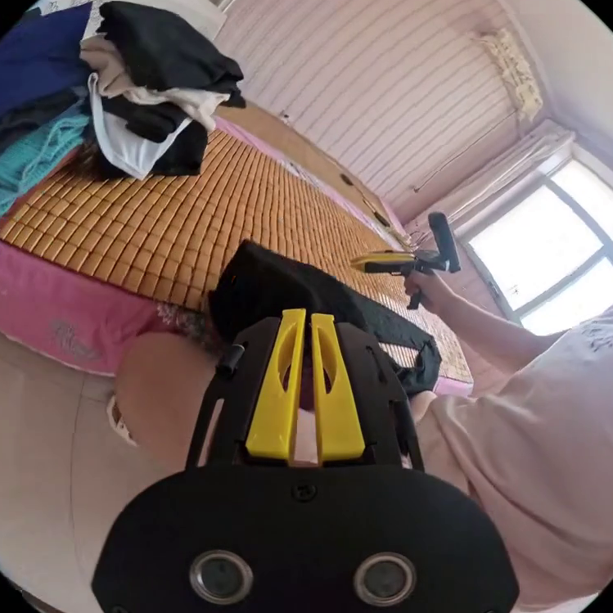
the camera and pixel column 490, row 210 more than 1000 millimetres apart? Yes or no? yes
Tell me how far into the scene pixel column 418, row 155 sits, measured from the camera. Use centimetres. roughly 196.0 centimetres
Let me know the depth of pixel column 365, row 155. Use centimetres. roughly 198.7 centimetres
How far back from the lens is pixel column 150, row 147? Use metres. roughly 0.322 metres
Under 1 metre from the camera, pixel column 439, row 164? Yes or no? no
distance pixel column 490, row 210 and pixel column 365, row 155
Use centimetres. roughly 156.5 centimetres
